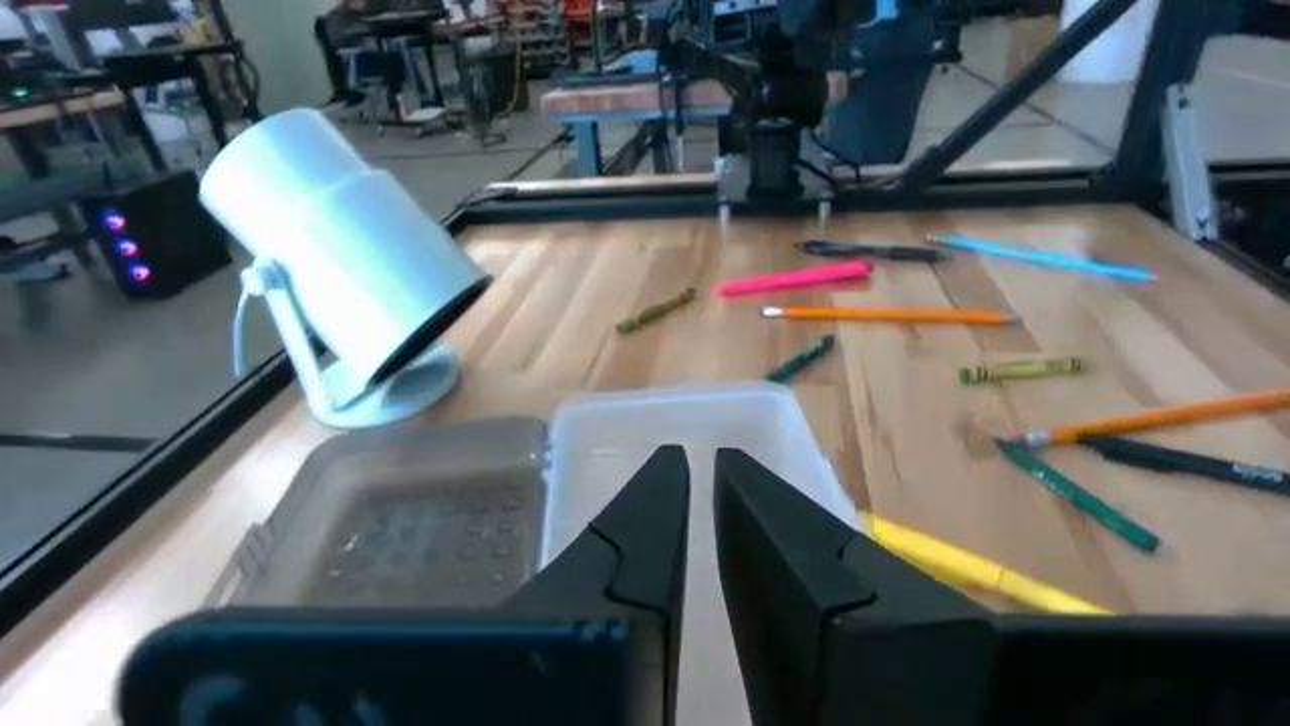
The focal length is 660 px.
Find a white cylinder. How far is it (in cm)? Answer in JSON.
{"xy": [319, 212], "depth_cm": 37.2}
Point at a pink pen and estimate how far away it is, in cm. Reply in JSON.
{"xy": [849, 271], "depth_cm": 56.9}
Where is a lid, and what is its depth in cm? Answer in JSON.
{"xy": [406, 527], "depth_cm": 34.3}
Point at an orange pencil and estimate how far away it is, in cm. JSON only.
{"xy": [1109, 430], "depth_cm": 35.9}
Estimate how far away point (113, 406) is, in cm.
239.4
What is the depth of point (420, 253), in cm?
39.5
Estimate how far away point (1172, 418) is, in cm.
36.1
